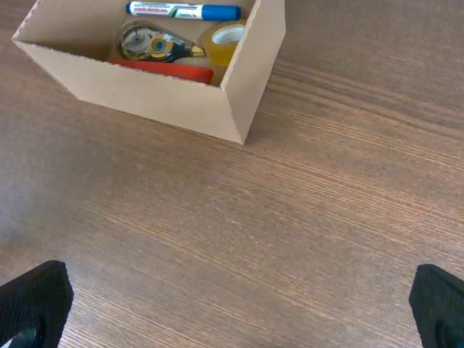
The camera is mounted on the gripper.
Which way — left or right — should the gripper slide to avoid the box seen at <64, 37>?
=> right
Could you work out how the blue pen seen at <185, 11> must move to reach the tape roll seen at <221, 38>, in terms of the camera's left/right, up/down and forward/back?
=> right: 0.039m / down: 0.031m / back: 0.012m
